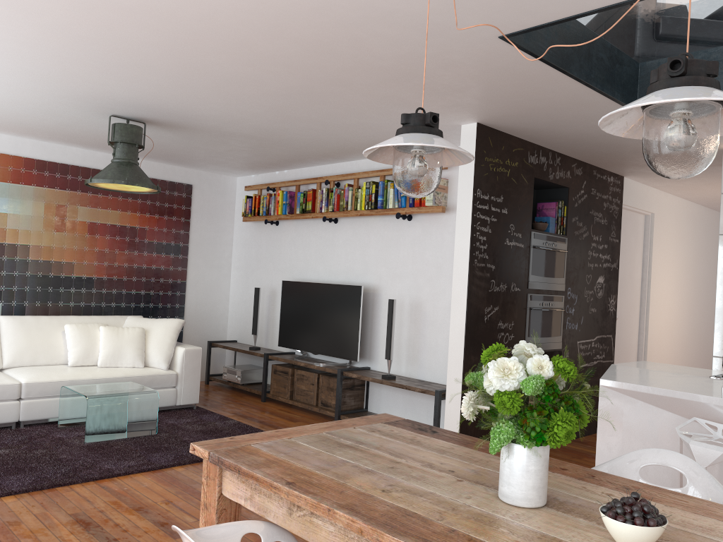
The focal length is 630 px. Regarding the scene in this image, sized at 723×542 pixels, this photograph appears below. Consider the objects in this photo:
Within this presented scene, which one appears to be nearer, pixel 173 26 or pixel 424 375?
pixel 173 26

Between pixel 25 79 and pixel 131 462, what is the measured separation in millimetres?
2620

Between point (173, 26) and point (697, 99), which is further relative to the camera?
point (173, 26)

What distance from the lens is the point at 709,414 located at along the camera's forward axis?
2990mm

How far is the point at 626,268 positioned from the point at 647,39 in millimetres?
3395

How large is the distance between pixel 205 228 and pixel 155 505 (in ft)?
14.6

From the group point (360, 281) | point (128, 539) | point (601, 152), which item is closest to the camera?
point (128, 539)

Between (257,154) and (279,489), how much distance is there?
488 cm

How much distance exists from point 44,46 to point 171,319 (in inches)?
121

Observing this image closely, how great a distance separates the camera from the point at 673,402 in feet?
10.1

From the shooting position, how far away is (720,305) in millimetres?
4675

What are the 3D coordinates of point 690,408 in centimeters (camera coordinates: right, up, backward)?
(160, -67, -304)

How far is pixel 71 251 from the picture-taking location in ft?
21.1

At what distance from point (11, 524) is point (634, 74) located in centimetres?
434

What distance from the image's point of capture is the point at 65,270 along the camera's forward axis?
6.38m

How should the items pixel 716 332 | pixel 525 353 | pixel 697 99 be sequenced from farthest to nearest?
pixel 716 332 → pixel 525 353 → pixel 697 99

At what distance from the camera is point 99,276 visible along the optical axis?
21.7ft

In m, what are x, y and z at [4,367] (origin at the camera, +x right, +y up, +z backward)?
(-2.98, -0.80, -5.23)

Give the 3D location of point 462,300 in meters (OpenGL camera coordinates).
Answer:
(0.73, -0.21, -4.52)

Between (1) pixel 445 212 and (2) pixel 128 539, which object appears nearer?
(2) pixel 128 539

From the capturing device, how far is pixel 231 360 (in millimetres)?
7639

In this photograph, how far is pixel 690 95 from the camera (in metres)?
1.35

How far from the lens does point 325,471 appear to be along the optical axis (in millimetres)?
1900
